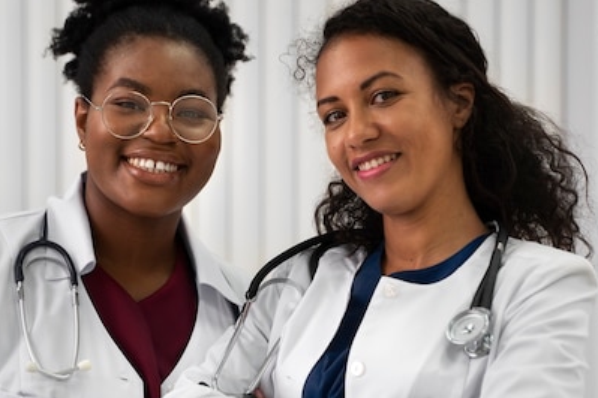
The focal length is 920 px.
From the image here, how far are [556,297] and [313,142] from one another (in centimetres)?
148

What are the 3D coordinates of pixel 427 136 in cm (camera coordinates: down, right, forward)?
(-9, 19, 139)

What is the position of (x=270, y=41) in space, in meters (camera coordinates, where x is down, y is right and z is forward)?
(-0.46, -0.08, 2.69)

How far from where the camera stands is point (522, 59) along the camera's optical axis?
2751mm

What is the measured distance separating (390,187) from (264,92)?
1379 mm

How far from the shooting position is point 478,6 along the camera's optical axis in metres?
2.76

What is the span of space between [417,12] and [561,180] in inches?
15.4

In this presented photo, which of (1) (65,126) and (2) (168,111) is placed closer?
(2) (168,111)

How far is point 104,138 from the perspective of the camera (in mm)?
1619

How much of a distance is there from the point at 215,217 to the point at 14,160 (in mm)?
601

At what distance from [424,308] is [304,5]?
153 centimetres

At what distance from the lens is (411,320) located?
1.36 metres

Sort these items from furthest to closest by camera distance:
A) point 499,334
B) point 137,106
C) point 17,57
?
1. point 17,57
2. point 137,106
3. point 499,334

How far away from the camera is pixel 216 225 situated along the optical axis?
2683 mm

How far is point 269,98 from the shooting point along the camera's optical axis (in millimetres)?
2712

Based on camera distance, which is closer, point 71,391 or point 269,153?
point 71,391

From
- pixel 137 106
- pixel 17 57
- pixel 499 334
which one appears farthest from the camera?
pixel 17 57

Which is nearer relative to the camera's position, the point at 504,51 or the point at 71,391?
the point at 71,391

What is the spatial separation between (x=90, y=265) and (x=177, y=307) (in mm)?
193

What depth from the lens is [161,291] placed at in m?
1.72

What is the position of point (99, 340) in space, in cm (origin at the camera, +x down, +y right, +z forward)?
(25, -35, 157)

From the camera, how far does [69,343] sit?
60.9 inches

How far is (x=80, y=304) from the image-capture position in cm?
160
